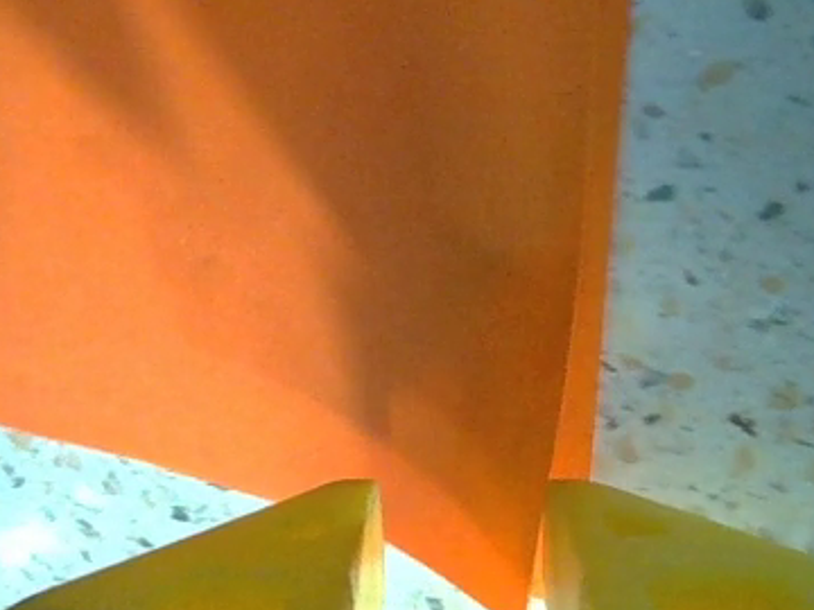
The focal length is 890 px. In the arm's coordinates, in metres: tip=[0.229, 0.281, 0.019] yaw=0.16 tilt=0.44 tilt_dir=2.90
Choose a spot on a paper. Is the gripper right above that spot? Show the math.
Paper: at (267, 77)
Where the gripper would land: (494, 476)
Gap right in the image: about -0.025 m
Gap up in the image: about 0.045 m
Image right, in the arm's axes = (cos(yaw), sin(yaw)) = (cos(0.16), sin(0.16)) = (0.987, 0.159)
Image up, in the arm's axes = (-sin(yaw), cos(yaw)) = (-0.159, 0.987)
Move = gap right * image right + gap up * image up = -0.025 * (0.987, 0.159) + 0.045 * (-0.159, 0.987) = (-0.032, 0.040) m
Target = tip + move = (0.229, 0.281) + (-0.032, 0.040) = (0.197, 0.321) m
Distance to move = sqrt((-0.032)^2 + 0.040^2) = 0.051 m
Lined up (within 0.02 m)? 0.051 >= 0.02, so no
